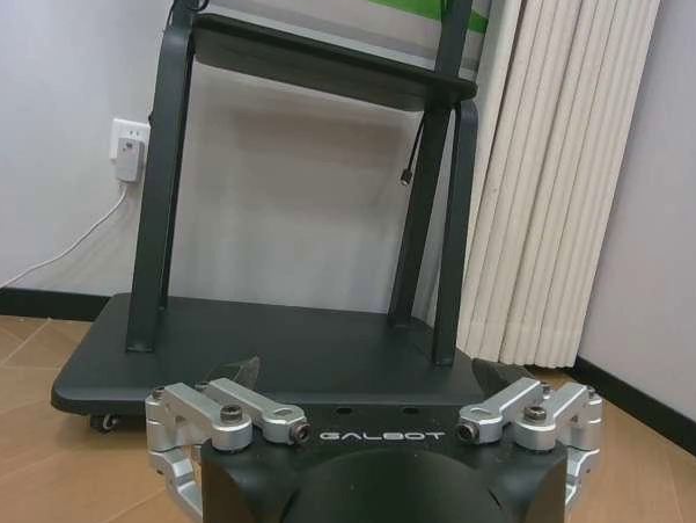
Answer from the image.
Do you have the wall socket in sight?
Yes
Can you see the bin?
No
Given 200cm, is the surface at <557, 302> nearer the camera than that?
Yes
